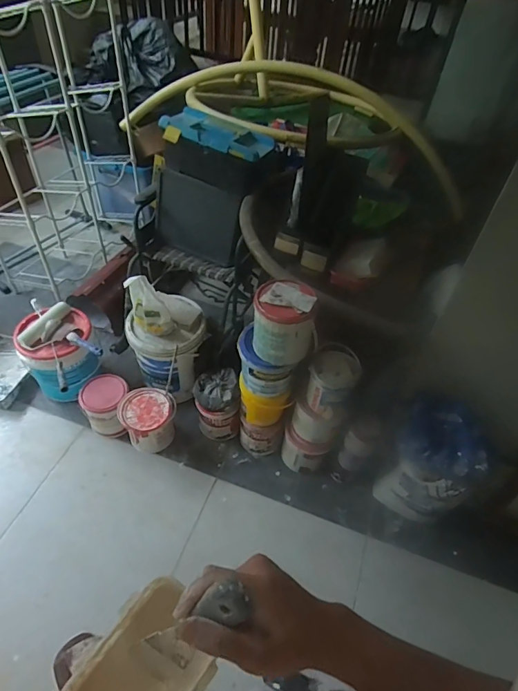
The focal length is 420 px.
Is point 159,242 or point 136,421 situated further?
point 159,242

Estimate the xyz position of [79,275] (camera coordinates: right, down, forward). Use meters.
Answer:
(-1.017, -0.398, 2.397)

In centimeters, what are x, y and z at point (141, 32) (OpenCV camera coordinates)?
(-64.0, -170.3, 229.6)

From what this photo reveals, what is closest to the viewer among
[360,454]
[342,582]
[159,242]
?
[342,582]

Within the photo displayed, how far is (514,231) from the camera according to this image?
4.256 feet

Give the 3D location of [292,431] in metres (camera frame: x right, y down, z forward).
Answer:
(0.123, 0.316, 1.550)

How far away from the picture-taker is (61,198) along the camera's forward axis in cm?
248.0

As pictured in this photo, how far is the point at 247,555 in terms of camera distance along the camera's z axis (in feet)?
4.44

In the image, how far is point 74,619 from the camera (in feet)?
4.29

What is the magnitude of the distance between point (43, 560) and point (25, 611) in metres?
0.14

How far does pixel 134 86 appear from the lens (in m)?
2.30

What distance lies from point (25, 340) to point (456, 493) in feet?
5.21

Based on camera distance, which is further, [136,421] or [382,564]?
[136,421]

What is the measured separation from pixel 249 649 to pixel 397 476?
1.27 metres

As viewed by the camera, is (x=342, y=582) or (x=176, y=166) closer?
(x=342, y=582)

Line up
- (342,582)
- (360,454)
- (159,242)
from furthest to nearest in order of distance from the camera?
(159,242), (360,454), (342,582)

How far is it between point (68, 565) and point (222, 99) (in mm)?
2057

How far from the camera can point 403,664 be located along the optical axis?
348 mm

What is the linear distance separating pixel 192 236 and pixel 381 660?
66.25 inches

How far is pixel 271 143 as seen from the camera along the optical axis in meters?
1.64

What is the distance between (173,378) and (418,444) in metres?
0.95

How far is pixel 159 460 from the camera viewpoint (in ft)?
5.38

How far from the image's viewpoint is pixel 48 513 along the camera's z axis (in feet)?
4.89
